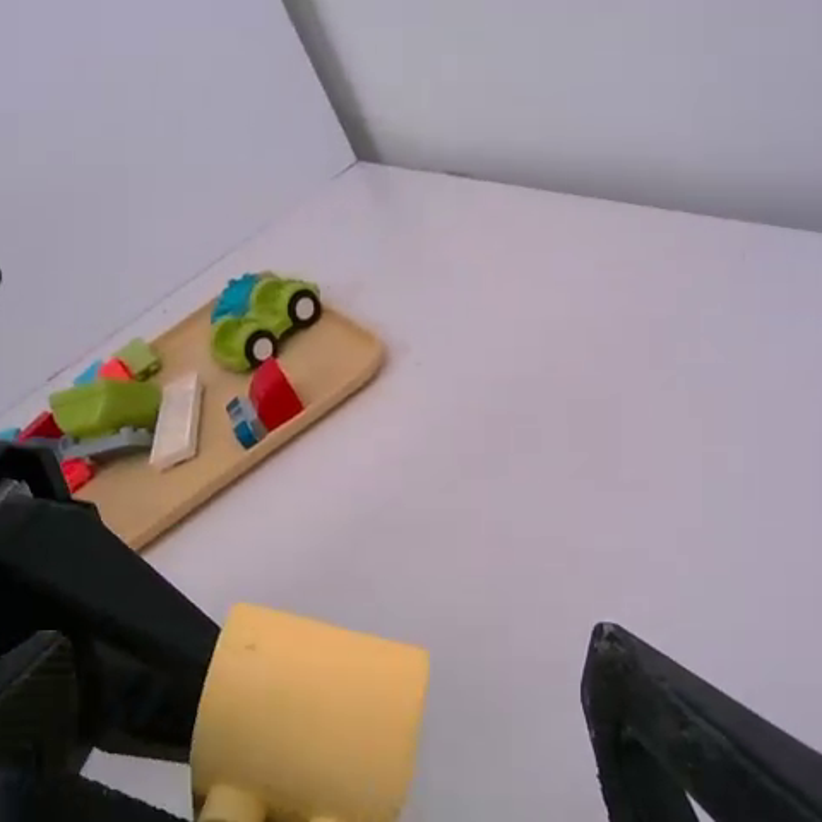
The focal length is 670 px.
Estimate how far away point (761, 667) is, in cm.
21.7
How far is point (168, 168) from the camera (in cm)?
71.7
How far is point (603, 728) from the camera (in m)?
0.088
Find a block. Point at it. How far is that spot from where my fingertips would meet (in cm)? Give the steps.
Where the fingertips would meet: at (327, 665), depth ≈ 9.5 cm
Block: at (312, 709), depth ≈ 9.6 cm
Forward = object depth − fingertip depth = 9.6 − 9.5 = 0.1 cm
Right of the fingertips ≈ -0.2 cm
Down from the fingertips ≈ 0.7 cm
Total distance = √(forward² + right² + down²) = √(0.1² + (-0.2)² + 0.7²) = 0.7 cm
